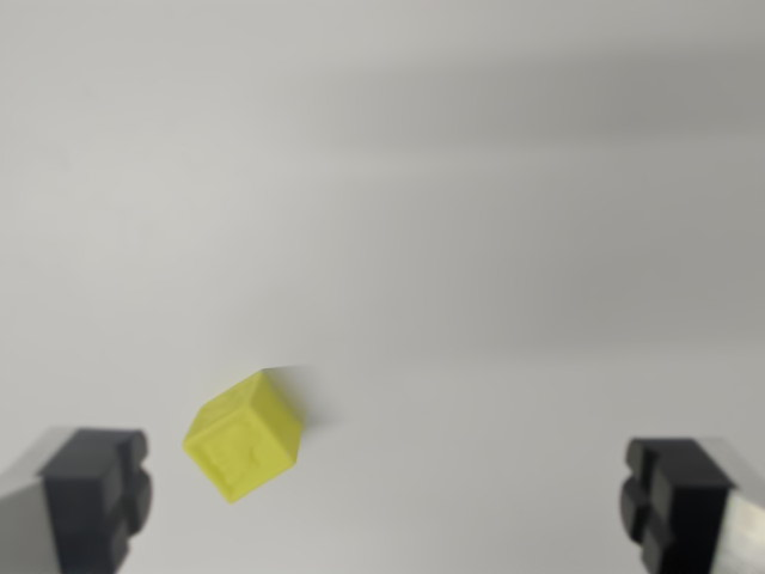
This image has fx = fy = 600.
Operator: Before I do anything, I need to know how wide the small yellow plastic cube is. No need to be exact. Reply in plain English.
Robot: The breadth of the small yellow plastic cube is about 78 mm.
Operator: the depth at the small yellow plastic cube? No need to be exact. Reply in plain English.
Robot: The estimated depth of the small yellow plastic cube from the camera is 399 mm.
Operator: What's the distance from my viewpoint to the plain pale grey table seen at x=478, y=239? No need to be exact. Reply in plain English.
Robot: Measured from the camera, the plain pale grey table is 420 mm away.
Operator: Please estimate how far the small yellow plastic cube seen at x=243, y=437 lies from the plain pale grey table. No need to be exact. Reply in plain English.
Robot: The plain pale grey table lies at a distance from the small yellow plastic cube of about 207 mm.
